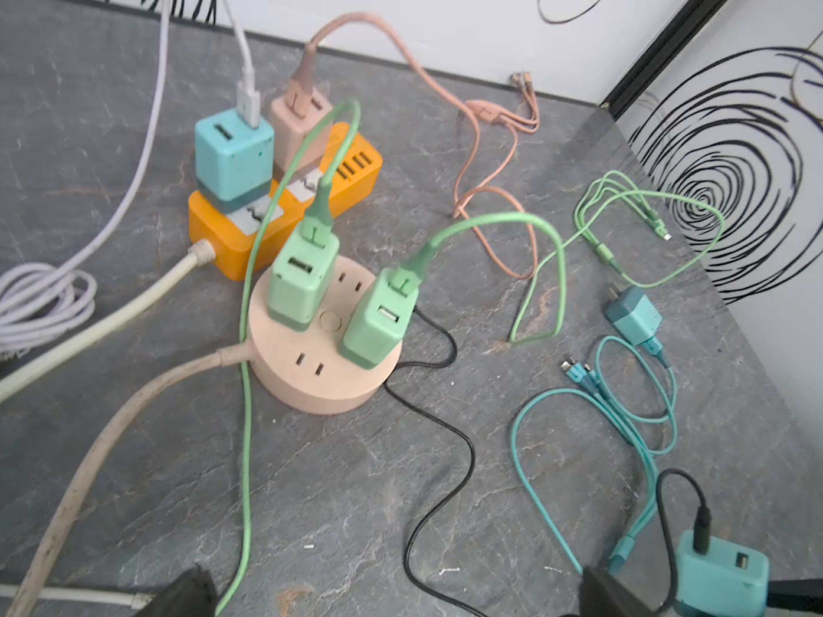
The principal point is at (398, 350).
Tell me the x, y, z offset in m from the gripper's fingertips to the teal charger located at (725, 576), along camera axes x right, y down, z forward.
0.181, 0.060, 0.122
